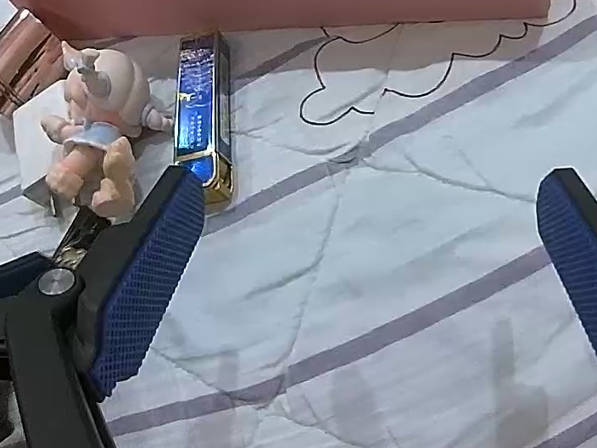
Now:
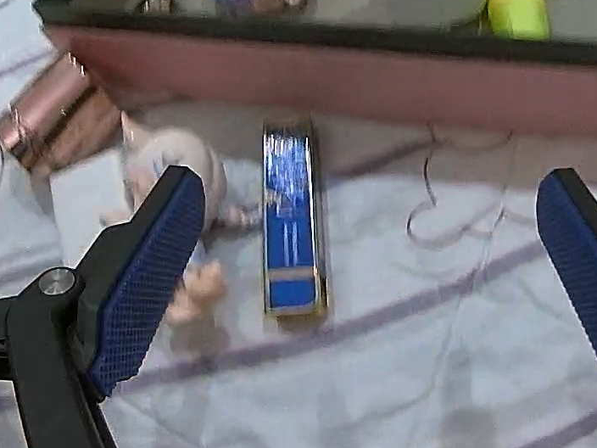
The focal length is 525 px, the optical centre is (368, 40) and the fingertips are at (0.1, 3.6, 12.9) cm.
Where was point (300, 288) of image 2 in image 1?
[202, 169]
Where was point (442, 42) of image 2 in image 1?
out of view
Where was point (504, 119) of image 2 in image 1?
[387, 9]
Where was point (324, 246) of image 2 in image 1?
[230, 137]
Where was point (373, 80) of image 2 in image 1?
out of view
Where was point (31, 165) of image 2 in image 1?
out of view
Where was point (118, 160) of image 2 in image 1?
[62, 84]
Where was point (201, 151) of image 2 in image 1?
[125, 63]
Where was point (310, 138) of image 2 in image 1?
[218, 46]
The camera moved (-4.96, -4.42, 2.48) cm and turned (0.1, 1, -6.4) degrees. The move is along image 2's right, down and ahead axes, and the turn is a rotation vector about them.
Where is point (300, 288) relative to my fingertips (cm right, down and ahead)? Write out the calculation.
In image 1: (202, 169)
Lens distortion: too large to triangulate
Depth ~ 16.7 cm
Right of the camera ~ -2.3 cm
Down from the camera ~ 8.6 cm
From the fingertips = (right, down, depth) - fingertips = (-2.3, 8.6, 16.7) - (0.1, 3.6, 12.9) = (-2.4, 5.0, 3.8) cm
Between the fingers? no
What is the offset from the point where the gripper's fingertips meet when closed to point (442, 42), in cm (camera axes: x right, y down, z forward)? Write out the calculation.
In image 1: out of view, so can't triangulate
Depth ~ 17.1 cm
Right of the camera = (x - centre x) * depth / focal length = (442 - 368) * 17.1 / 525 = 2.4 cm
Down from the camera = (y - centre y) * depth / focal length = (42 - 40) * 17.1 / 525 = 0.1 cm
From the fingertips = (right, down, depth) - fingertips = (2.4, 0.1, 17.1) - (0.1, 3.6, 12.9) = (2.3, -3.5, 4.2) cm
Between the fingers? no
